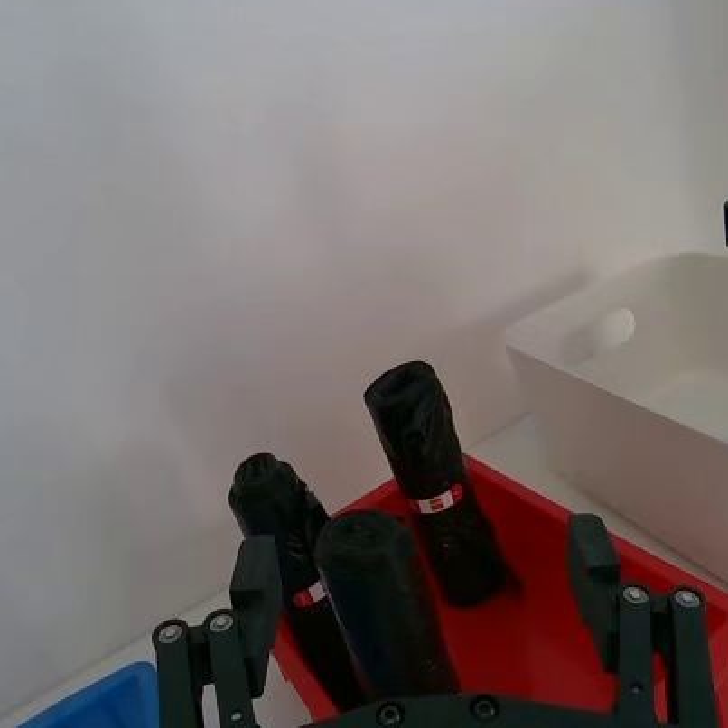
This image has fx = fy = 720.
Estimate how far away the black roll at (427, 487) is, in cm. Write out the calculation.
Physical size ~ 3.8 cm
Endpoints: (405, 496), (466, 473)
Size in pixels = sqrt((466 - 405)**2 + (496 - 473)**2) = 65 px
Depth = focal length * physical size / size in pixels = 720 * 3.8 / 65 = 42.1 cm
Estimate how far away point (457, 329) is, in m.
0.606
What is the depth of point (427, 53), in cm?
54.3
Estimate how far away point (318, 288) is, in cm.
53.8
